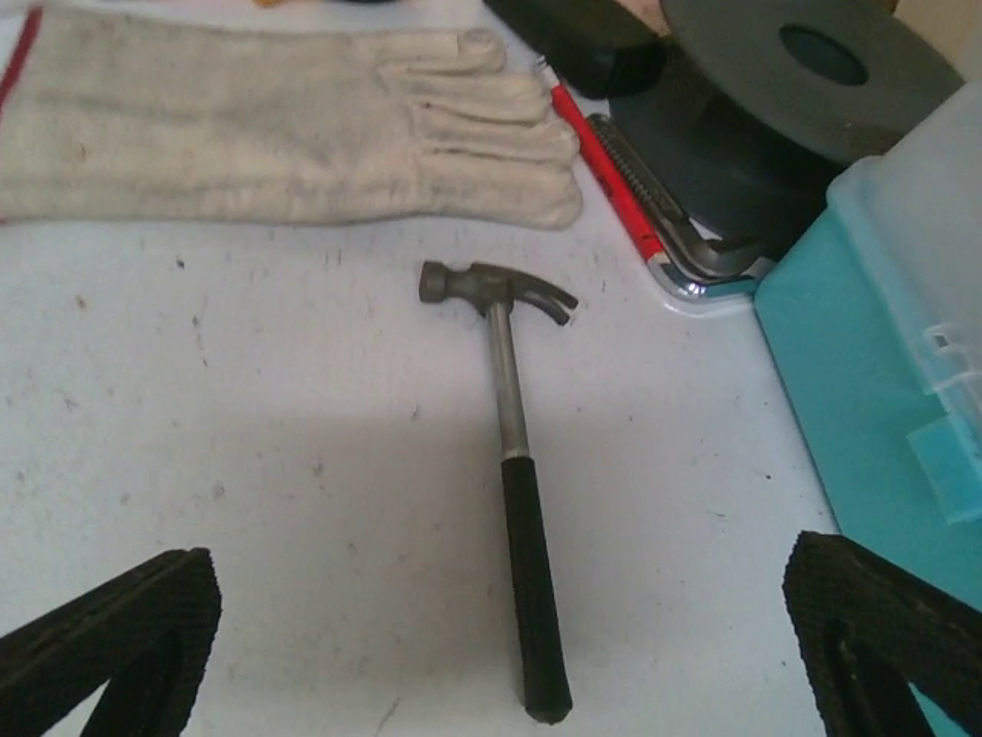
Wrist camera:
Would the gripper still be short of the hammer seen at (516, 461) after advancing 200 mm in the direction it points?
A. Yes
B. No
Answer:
B.
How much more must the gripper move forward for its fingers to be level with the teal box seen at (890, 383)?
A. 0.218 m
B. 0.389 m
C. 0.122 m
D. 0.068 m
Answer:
C.
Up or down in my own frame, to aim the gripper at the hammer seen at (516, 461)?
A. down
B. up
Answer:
A.
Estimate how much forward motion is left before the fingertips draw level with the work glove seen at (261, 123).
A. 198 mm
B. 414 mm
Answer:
A.
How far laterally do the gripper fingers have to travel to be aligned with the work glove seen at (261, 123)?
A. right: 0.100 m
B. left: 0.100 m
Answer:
B.
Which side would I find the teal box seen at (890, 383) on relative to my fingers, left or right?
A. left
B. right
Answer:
B.
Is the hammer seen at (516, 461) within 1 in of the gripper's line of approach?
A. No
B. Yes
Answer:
A.
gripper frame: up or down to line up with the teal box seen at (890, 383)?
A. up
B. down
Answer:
B.
